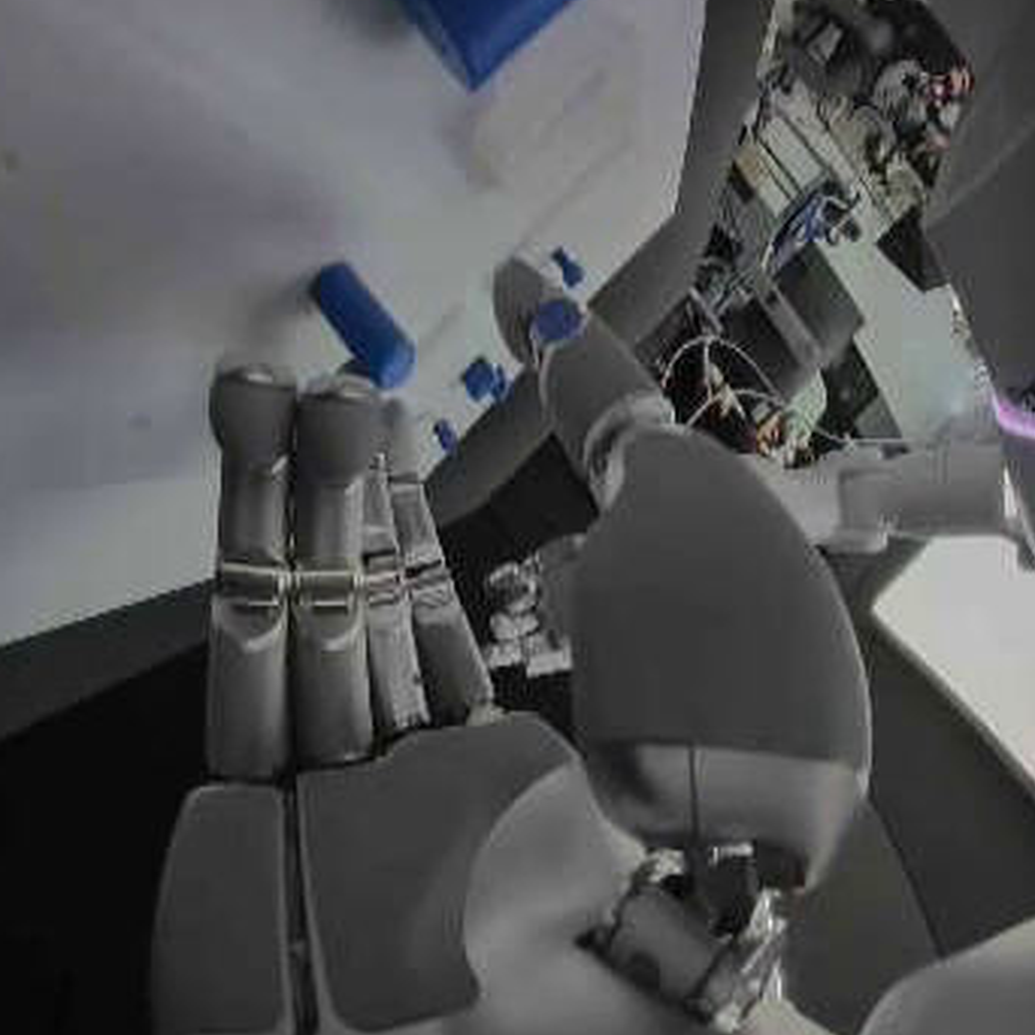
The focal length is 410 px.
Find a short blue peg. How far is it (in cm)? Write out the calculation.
Location: (355, 325)
Edge pixels: (319, 273), (405, 383)
Size in the image = √((405 - 319)² + (383 - 273)²) = 140 px
Physical size ≈ 4.3 cm
Depth = focal length · physical size / size in the image = 410 · 4.3 / 140 = 12.6 cm
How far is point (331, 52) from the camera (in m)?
0.074
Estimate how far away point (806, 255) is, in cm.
107.7
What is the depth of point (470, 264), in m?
0.190
